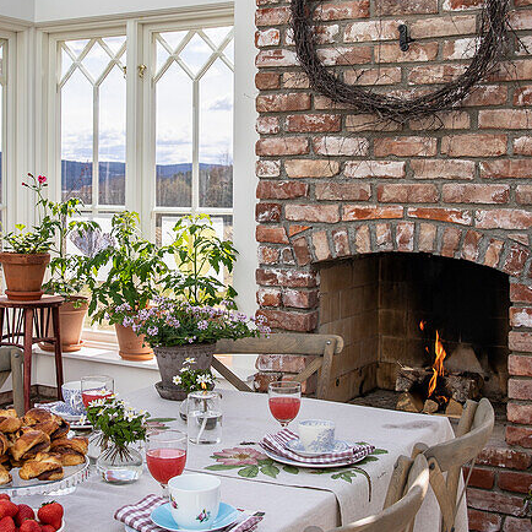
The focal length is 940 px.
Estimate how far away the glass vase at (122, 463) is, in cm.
198.4
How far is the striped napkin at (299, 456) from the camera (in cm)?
215.2
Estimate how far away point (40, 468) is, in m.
1.66
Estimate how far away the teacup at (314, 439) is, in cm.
217.0
